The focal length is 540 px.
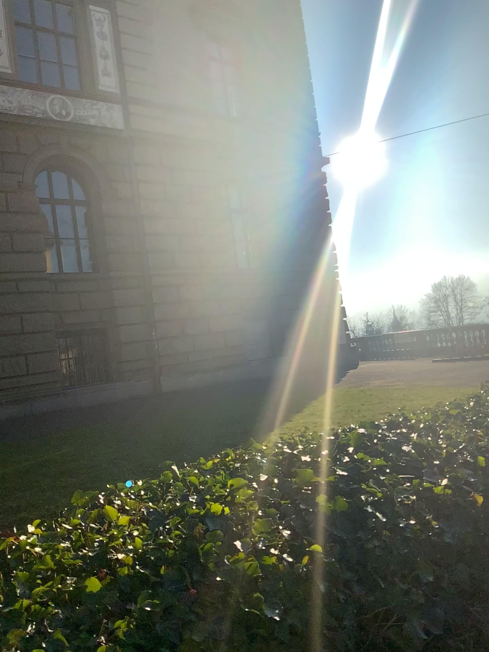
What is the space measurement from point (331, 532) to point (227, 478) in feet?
1.37

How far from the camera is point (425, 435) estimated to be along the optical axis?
2.00m

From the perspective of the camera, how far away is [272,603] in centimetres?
110

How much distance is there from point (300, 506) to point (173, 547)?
1.33 ft

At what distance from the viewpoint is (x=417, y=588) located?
4.02ft

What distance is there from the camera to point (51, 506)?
3848 mm

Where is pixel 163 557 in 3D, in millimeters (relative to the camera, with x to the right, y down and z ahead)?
(-174, 518, 1169)

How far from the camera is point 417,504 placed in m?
1.48

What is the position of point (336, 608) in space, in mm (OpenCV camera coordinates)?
(201, 628, 1170)

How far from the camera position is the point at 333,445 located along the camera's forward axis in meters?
1.94

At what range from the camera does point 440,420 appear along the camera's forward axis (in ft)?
7.03

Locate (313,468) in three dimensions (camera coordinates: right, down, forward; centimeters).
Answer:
(22, 47, 170)

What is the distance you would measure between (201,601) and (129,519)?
39 centimetres

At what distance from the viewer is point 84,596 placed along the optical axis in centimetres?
103

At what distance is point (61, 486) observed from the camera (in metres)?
4.33
